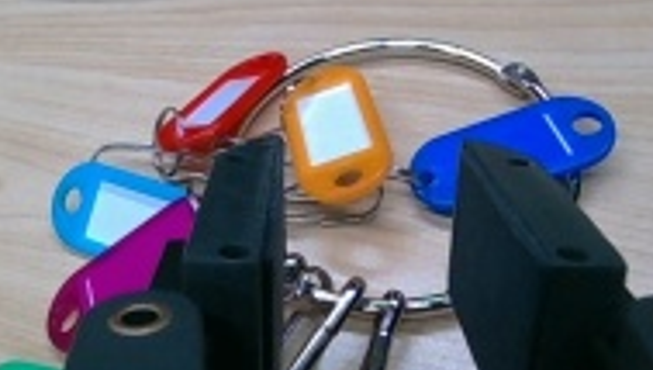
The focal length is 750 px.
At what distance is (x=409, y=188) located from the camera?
180mm

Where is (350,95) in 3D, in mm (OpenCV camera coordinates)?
(6, -22, 181)

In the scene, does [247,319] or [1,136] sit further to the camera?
[1,136]

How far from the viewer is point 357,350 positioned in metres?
0.153

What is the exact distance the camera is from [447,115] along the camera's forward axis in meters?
0.194

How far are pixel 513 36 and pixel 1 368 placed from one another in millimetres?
155

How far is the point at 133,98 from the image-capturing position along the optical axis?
8.61 inches

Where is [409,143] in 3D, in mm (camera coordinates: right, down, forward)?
(21, -11, 190)

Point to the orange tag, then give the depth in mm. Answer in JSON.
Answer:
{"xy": [333, 129], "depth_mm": 173}

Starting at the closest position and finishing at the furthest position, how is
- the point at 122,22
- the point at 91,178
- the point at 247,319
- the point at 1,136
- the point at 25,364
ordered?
1. the point at 247,319
2. the point at 25,364
3. the point at 91,178
4. the point at 1,136
5. the point at 122,22

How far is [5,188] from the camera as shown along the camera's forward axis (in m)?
0.202

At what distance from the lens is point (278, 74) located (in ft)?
0.669

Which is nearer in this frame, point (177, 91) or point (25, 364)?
point (25, 364)

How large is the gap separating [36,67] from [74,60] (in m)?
0.013

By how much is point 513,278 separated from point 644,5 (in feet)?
0.525

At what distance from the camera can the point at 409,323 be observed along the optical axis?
0.513 ft

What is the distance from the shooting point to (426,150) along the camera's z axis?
6.97 inches
